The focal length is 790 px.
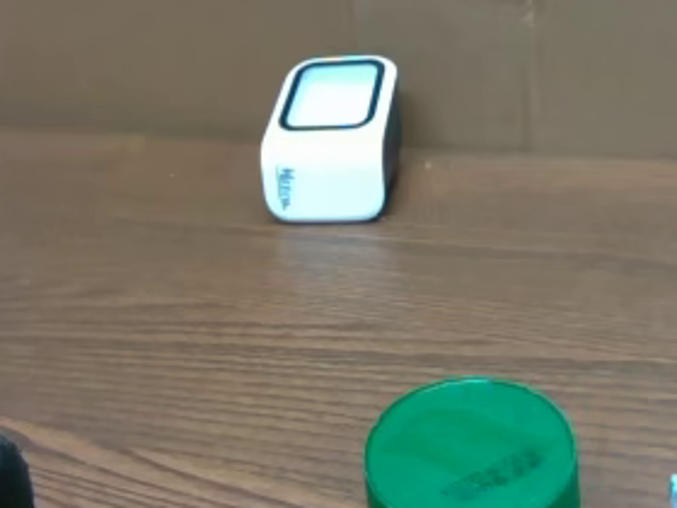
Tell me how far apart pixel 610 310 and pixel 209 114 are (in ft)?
1.551

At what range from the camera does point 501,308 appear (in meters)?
0.445

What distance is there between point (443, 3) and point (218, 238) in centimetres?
25.3

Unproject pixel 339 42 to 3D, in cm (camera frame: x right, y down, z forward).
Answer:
(0.2, -18.2, 66.5)

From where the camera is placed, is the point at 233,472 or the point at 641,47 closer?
the point at 233,472

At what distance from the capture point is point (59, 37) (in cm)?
81.2

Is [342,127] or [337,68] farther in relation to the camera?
[337,68]

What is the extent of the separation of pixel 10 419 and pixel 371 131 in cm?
28.0

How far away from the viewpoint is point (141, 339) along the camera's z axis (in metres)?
0.475

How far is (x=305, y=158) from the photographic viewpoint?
0.548 meters

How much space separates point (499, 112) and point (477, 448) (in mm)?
436

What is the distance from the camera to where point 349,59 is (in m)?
0.610

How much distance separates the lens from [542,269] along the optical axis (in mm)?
474

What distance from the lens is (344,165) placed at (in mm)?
542

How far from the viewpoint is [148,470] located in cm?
37.9

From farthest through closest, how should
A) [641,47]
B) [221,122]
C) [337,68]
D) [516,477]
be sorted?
1. [221,122]
2. [337,68]
3. [641,47]
4. [516,477]

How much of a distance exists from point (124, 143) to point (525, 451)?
635mm

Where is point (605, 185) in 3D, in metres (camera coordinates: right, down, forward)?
(0.197, -0.051, 0.559)

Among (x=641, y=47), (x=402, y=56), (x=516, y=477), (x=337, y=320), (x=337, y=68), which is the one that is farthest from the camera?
(x=402, y=56)

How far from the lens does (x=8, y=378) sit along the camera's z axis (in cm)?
46.2

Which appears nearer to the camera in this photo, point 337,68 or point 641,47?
point 641,47

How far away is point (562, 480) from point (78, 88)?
73.4 centimetres

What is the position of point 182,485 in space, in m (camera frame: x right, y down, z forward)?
(-0.068, 0.102, 0.367)
